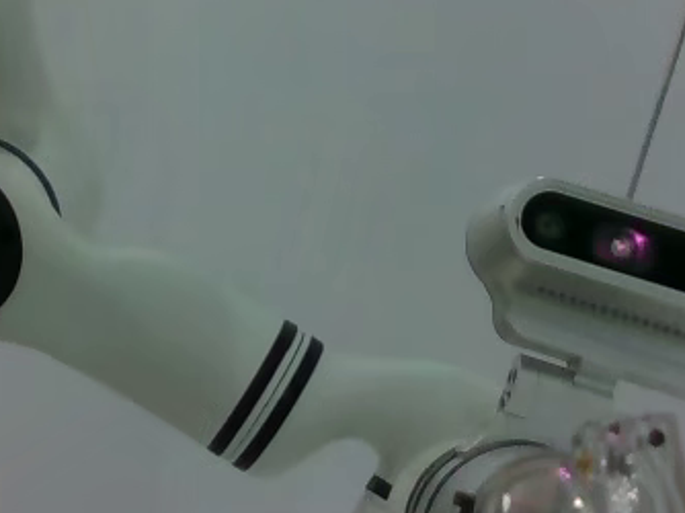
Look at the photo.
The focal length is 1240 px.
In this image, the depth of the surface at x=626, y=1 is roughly 70.4cm.
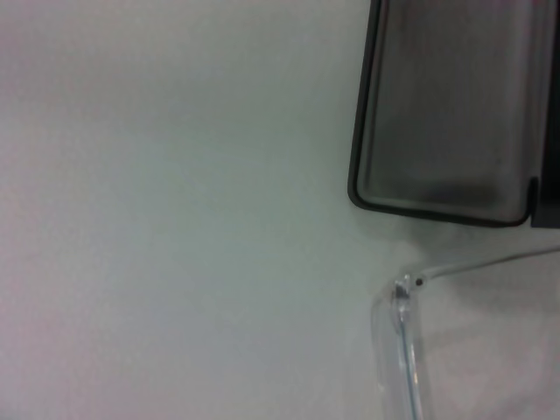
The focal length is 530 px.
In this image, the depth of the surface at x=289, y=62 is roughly 22.8cm.
